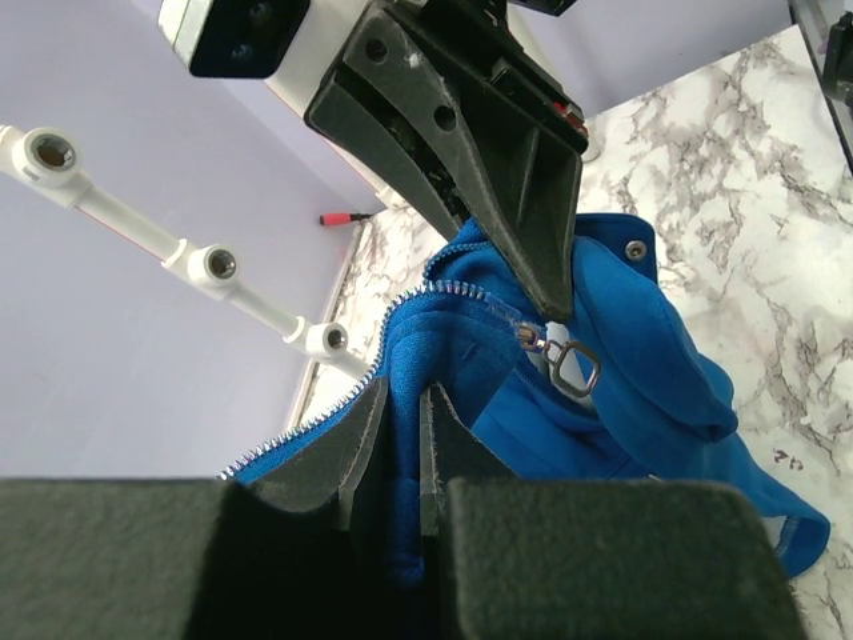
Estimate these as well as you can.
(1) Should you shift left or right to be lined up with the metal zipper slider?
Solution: Right, I think.
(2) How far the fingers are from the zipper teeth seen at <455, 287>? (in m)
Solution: I'd put it at 0.034 m.
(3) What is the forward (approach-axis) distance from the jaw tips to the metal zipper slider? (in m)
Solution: Looks like 0.032 m.
